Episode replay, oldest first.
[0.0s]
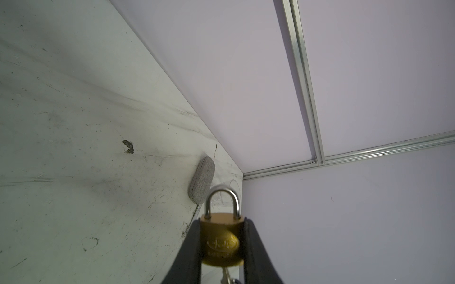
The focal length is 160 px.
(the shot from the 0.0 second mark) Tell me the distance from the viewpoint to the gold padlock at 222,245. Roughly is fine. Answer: 7 centimetres
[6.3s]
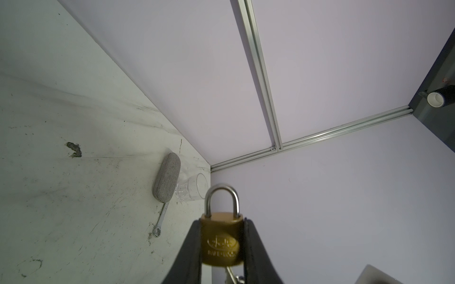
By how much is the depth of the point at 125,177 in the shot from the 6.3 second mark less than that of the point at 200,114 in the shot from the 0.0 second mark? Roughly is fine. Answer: 27 centimetres
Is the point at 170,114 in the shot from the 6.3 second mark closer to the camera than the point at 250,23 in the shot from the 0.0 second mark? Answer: nope
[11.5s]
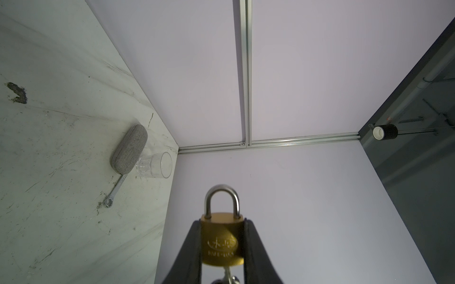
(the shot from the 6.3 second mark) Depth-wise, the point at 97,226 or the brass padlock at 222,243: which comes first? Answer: the brass padlock at 222,243
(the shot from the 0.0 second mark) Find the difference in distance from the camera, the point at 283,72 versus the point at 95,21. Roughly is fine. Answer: 15 centimetres
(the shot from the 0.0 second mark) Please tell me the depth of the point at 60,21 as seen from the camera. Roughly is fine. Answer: 30 centimetres
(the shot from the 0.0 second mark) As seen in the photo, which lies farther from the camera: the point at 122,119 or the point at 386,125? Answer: the point at 386,125
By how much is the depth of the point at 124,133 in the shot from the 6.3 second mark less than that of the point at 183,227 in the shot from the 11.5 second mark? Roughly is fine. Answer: 30 centimetres
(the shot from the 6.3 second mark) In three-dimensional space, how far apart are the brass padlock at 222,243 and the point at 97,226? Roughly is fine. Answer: 35 centimetres
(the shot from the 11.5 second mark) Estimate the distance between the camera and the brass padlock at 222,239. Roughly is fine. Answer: 8 centimetres
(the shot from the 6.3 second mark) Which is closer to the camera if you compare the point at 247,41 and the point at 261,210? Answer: the point at 247,41
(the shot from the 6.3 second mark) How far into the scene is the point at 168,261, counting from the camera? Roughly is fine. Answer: 44 centimetres
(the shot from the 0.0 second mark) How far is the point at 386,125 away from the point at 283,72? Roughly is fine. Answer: 44 centimetres
